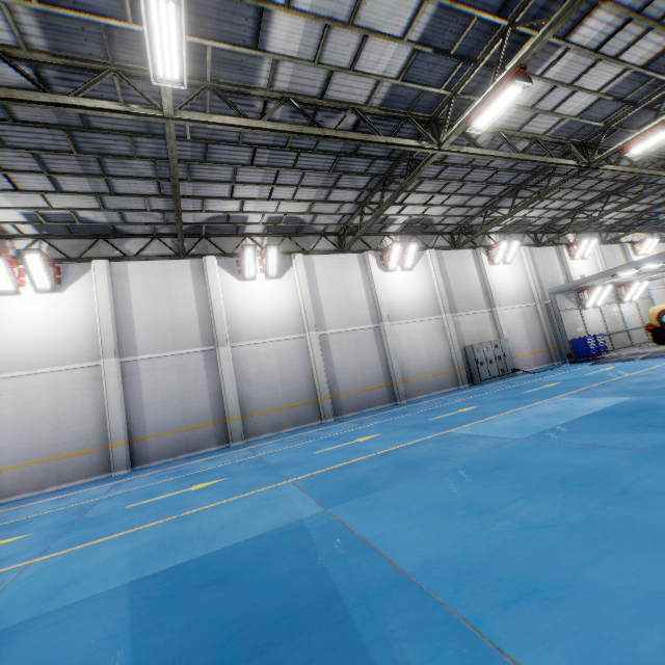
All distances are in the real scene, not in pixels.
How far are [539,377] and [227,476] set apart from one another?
14531 millimetres

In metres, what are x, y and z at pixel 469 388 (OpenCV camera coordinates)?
(7.12, 2.90, 17.33)

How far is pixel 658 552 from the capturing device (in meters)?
2.55

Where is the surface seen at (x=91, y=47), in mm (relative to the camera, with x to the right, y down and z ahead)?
(-4821, -5717, 6664)

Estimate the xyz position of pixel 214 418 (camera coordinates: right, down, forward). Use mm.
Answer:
(-4725, 3434, 13320)

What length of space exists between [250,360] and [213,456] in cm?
422

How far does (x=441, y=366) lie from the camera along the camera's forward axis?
18.0 meters

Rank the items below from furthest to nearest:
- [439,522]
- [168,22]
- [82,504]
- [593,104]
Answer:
[593,104], [82,504], [168,22], [439,522]

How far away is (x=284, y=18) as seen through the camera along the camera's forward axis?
683 centimetres

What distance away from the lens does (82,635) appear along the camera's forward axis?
295cm

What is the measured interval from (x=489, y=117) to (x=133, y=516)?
40.5ft

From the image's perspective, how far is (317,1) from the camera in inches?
262

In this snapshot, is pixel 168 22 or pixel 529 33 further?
pixel 529 33

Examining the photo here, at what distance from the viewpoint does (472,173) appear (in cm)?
1415

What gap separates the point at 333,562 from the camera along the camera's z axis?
10.9 ft

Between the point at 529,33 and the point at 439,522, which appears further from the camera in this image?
the point at 529,33

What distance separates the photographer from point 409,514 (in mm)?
4031

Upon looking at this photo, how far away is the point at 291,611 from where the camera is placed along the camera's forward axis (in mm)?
2711

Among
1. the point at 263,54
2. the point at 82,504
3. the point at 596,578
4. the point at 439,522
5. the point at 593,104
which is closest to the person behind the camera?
the point at 596,578

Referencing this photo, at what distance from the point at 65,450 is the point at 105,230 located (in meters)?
8.20

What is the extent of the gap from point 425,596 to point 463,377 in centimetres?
1679

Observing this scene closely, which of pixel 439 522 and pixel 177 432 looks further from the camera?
pixel 177 432

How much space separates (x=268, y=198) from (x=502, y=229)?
1617 centimetres
